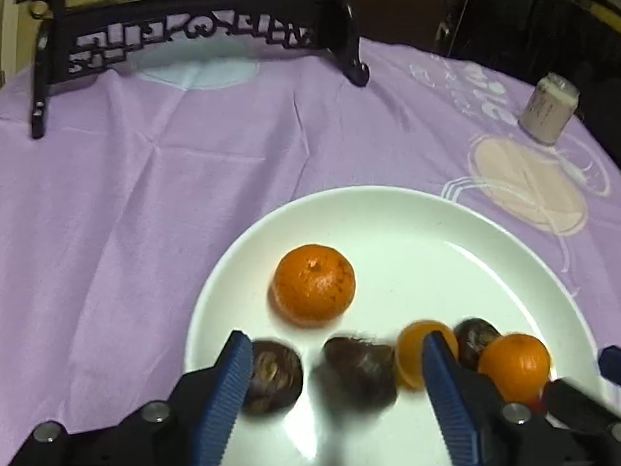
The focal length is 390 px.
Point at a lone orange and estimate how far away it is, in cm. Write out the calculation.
Position in the image: (313, 283)
Edge pixels: (293, 326), (332, 248)
Span in the image = √((332 - 293)² + (326 - 248)²) = 87 px
True span ≈ 4.8 cm
Depth = focal length × true span / span in the image = 390 × 4.8 / 87 = 21.5 cm
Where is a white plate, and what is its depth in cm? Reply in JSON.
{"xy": [460, 242], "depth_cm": 27.5}
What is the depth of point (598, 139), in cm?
124.0
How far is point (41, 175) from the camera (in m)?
0.251
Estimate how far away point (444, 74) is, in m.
0.546
